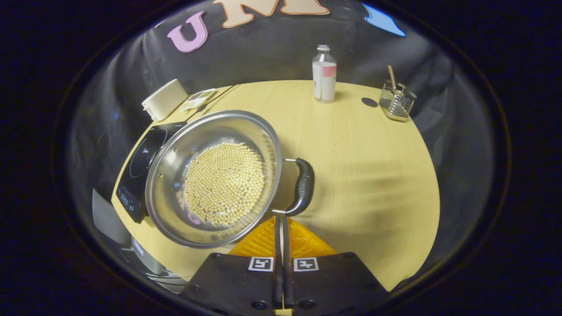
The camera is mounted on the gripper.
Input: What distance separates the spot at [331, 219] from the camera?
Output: I'd say 0.191m.
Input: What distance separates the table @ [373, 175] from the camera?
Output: I'd say 0.220m.
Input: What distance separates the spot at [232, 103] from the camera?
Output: I'd say 0.428m.
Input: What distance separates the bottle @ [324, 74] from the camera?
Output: I'd say 0.274m.
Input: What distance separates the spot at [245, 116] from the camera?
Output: I'd say 0.232m.
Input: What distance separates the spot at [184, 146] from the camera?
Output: I'd say 0.253m.
